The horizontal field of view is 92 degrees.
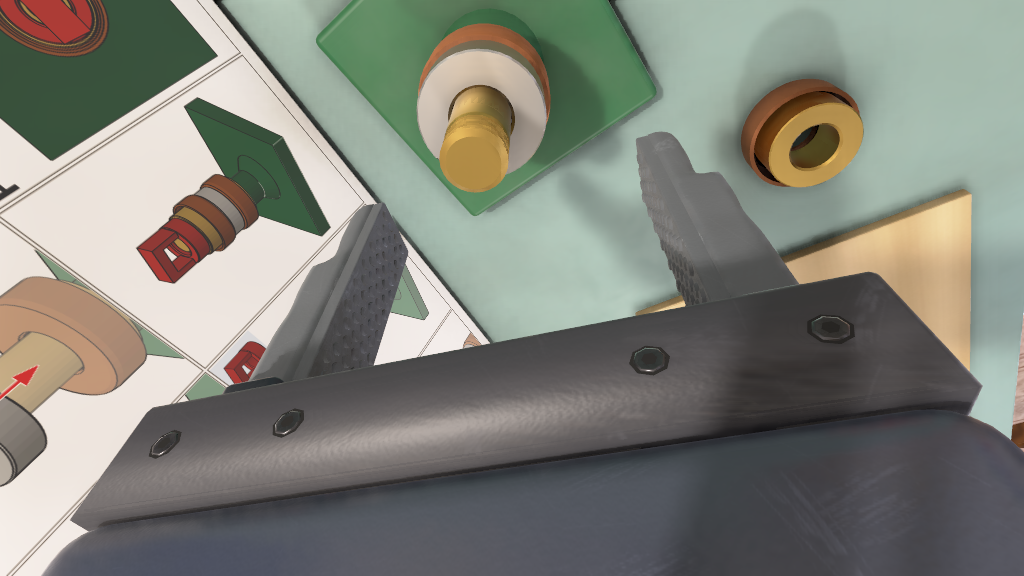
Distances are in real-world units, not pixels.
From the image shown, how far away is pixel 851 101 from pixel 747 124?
0.051m

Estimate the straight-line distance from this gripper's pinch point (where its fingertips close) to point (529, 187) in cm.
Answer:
17.1

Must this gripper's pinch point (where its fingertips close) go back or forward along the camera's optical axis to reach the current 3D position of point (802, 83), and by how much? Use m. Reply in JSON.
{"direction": "forward", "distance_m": 0.115}

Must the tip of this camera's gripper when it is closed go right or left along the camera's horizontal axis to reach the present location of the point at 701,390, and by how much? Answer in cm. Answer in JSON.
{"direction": "right", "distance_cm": 2.1}

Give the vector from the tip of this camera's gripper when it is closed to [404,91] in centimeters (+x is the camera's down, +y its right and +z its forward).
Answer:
(-7.8, -5.8, 11.3)

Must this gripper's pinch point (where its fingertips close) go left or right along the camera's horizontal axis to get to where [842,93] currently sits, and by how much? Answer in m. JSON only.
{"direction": "right", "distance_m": 0.175}

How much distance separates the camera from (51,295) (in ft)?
0.676

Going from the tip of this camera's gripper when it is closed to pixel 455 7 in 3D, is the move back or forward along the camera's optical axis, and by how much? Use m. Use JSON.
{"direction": "forward", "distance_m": 0.088}

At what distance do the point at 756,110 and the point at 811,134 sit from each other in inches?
1.63

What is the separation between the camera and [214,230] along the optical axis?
0.827ft

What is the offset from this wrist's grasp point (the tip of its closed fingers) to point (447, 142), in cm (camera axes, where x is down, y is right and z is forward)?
(-2.1, -2.2, 1.2)

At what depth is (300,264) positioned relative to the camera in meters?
0.285

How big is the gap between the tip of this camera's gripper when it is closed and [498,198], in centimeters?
15.5

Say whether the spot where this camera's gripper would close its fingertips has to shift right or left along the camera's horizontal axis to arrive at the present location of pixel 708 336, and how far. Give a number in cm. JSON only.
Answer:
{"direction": "right", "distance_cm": 2.4}

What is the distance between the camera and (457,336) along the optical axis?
0.375m

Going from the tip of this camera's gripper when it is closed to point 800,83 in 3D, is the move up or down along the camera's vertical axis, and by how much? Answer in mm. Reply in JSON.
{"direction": "up", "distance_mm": 83}

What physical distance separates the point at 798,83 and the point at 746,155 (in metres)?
0.044

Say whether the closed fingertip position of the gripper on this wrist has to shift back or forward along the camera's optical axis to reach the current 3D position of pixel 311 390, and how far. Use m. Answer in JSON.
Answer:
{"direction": "back", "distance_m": 0.079}

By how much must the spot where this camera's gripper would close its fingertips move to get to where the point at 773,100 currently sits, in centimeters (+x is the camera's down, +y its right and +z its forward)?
(-7.5, 14.3, 11.9)

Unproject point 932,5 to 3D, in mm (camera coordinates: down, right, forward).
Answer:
(-144, 214, 254)
